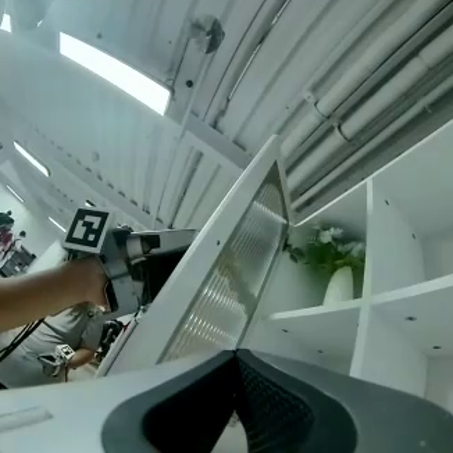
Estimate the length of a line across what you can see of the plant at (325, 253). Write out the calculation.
Actual size ≈ 12.0 cm
Edge pixels: (324, 271), (328, 228)
Size in pixels = sqrt((328 - 324)^2 + (271 - 228)^2) = 43 px
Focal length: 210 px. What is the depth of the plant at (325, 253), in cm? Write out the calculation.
Distance from the camera = focal length * actual size / size in pixels = 210 * 12.0 / 43 = 58.6 cm
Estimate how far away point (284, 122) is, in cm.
130.1
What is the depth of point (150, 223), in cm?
301.7
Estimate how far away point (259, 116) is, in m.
1.330
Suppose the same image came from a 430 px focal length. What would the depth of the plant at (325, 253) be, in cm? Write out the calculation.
Distance from the camera = focal length * actual size / size in pixels = 430 * 12.0 / 43 = 120.0 cm
